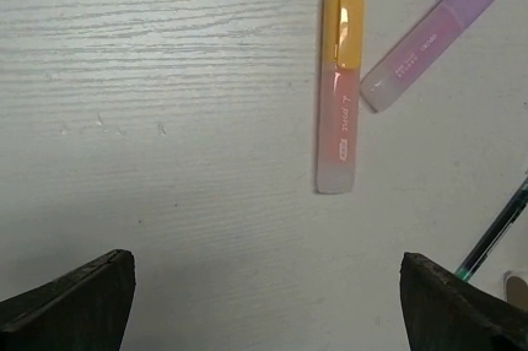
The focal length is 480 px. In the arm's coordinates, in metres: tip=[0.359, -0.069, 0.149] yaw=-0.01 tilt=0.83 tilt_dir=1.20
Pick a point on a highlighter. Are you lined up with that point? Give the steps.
Highlighter: pixel (344, 6)
Going straight down, the gripper lands at: (188, 210)
Gap right in the image ≈ 0.086 m
Gap up in the image ≈ 0.116 m
Image right, in the arm's axes = (cos(yaw), sin(yaw)) = (cos(-0.01), sin(-0.01)) = (1.000, -0.010)
Image up, in the arm's axes = (-sin(yaw), cos(yaw)) = (0.010, 1.000)
Move = gap right · image right + gap up · image up = 0.086 · (1.000, -0.010) + 0.116 · (0.010, 1.000) = (0.087, 0.115) m
Goal = tip + move = (0.359, -0.069) + (0.087, 0.115) = (0.446, 0.046) m
Length of the move = √(0.087² + 0.115²) = 0.144 m
Lined up (within 0.02 m)? 0.144 ≥ 0.02, so no
